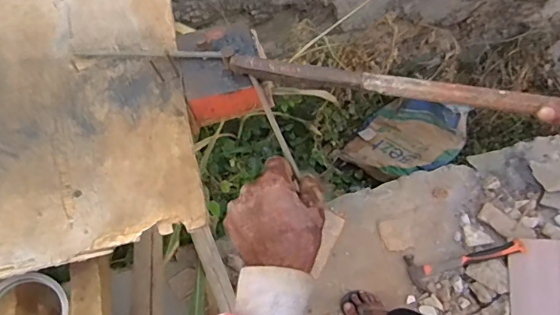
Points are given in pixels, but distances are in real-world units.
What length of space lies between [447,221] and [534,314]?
13.76 inches

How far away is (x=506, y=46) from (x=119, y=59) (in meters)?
1.99

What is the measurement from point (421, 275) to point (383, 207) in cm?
23.8

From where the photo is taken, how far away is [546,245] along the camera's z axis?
1378mm

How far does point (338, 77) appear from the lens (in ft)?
1.71

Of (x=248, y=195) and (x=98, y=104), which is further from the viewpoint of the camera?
(x=98, y=104)

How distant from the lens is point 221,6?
5.243 ft

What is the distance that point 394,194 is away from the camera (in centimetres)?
155.8

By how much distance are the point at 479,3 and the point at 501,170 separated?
2.437 ft

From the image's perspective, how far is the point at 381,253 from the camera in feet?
4.83

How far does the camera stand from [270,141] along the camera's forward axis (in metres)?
2.13

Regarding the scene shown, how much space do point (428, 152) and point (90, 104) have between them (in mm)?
1653

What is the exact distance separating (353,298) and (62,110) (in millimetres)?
1067

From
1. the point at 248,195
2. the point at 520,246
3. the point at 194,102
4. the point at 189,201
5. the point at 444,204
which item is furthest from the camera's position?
the point at 444,204

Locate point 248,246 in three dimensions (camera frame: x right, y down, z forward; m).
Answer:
(-0.029, 0.082, 0.435)

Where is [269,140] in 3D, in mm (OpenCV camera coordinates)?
(-46, -73, 2129)

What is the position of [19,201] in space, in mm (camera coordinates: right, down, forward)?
(-284, 49, 520)

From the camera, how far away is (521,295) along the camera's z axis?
1.35 m

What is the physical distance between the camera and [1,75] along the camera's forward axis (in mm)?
592

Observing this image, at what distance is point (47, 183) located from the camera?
528 millimetres

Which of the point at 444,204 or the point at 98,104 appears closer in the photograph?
the point at 98,104

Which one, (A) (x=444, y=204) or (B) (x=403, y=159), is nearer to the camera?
(A) (x=444, y=204)

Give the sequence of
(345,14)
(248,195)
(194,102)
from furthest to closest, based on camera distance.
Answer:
(345,14)
(194,102)
(248,195)
